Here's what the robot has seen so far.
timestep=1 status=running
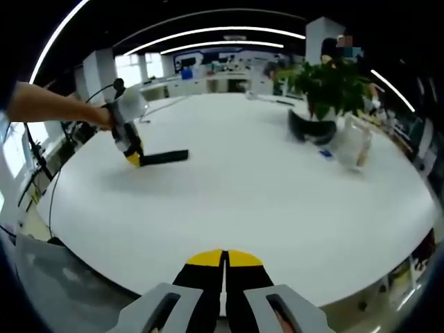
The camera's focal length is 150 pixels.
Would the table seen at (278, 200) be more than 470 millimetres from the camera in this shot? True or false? False.
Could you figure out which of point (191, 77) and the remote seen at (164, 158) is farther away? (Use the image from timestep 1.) Point (191, 77).
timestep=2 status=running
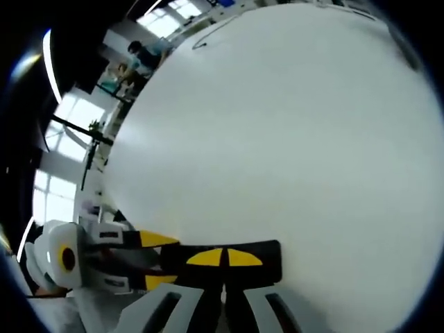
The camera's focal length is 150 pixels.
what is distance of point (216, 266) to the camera 77 millimetres.
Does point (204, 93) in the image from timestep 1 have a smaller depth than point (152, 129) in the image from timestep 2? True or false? False.
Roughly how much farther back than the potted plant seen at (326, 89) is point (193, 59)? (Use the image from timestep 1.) 3165 millimetres.
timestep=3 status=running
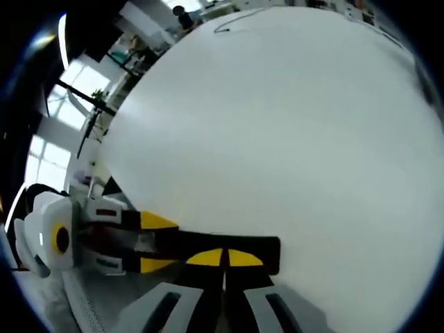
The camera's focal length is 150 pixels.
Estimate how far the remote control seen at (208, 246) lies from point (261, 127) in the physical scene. 145 millimetres.
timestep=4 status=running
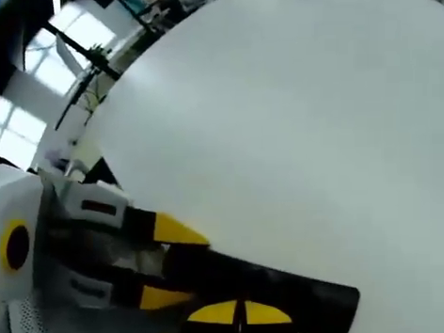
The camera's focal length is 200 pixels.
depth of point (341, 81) 171 millimetres.
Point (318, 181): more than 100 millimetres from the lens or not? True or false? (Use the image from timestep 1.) True.
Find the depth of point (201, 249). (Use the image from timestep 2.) 140 millimetres.
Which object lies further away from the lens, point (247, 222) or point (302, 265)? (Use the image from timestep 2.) Point (247, 222).
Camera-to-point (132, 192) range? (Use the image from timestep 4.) 244 millimetres.
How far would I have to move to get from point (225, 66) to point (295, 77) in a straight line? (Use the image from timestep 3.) 151 millimetres.
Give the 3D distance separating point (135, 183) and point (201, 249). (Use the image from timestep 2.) 243 millimetres.
